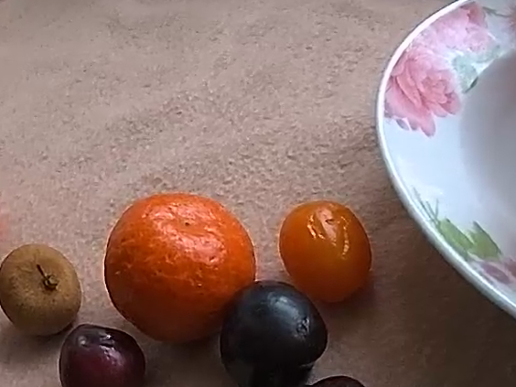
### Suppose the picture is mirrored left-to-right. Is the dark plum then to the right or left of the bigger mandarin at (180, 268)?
left

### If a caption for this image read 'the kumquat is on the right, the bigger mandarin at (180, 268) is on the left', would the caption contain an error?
no

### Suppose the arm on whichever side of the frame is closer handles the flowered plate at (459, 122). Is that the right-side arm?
yes

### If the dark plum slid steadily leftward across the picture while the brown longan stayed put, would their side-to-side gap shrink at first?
yes

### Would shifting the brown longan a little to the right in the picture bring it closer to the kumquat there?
yes

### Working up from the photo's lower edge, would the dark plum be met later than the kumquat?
no

